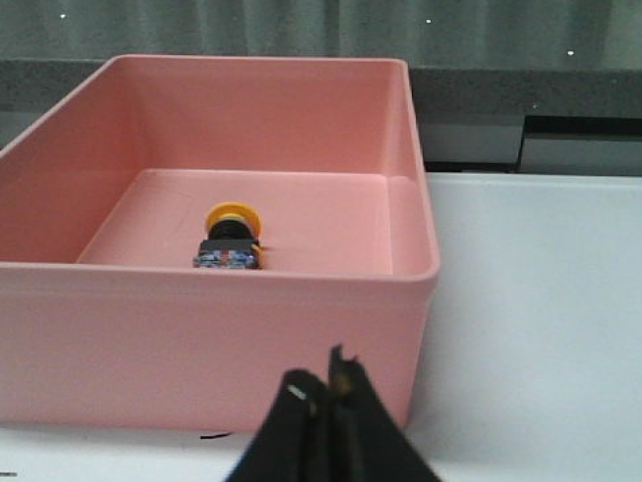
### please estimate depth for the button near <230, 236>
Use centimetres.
42.7 centimetres

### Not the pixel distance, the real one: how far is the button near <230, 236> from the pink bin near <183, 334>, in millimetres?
146 millimetres

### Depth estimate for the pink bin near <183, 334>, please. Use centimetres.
28.7 centimetres

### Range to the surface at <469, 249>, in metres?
0.476 metres

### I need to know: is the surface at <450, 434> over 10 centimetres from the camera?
yes

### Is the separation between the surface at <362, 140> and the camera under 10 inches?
no

